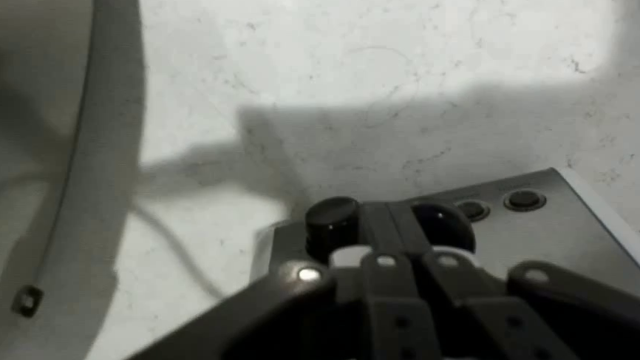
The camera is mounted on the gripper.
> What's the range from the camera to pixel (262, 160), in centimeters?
27.1cm
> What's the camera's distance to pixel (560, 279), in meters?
0.122m
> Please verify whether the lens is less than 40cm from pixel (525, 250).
yes
